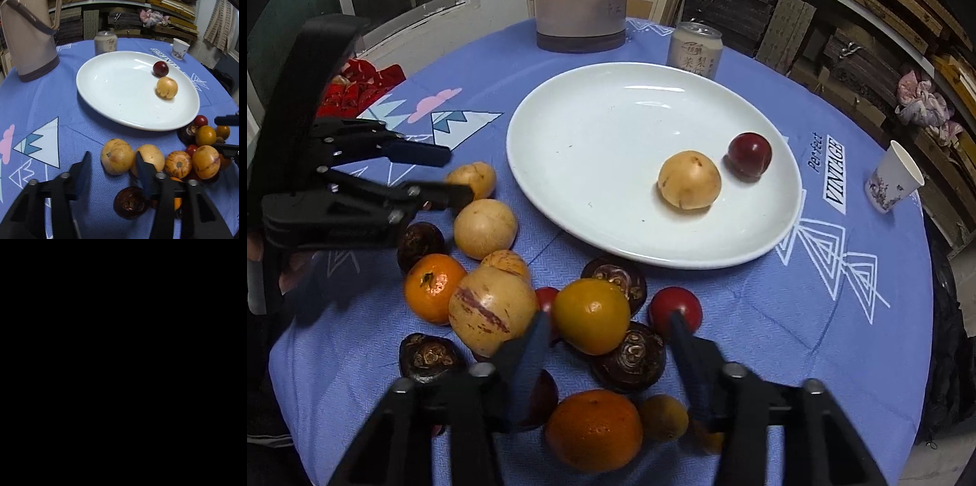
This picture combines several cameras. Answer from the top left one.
Compute the depth of the drink can @ 105,44 in camera coordinates. Say it as you would aloud. Answer: Twenty-five centimetres
How far off is the tan round fruit @ 166,87 from whoever took this picture? Say it as you would aloud. Answer: Nineteen centimetres
Find which of the yellow-orange fruit @ 205,135 and the paper cup @ 179,49 lies farther from the camera. Answer: The paper cup
What's the distance from my viewpoint to pixel 157,96? Say it as you would aloud. Answer: Twenty-two centimetres
Can you estimate how far the white plate @ 118,102 is from the tan round fruit @ 166,87? Say it as you would aloud. Answer: Nine centimetres
Compute the norm of the vector from the drink can @ 105,44 to the paper cup @ 179,49. Say it as you would aloud. Answer: Thirty centimetres
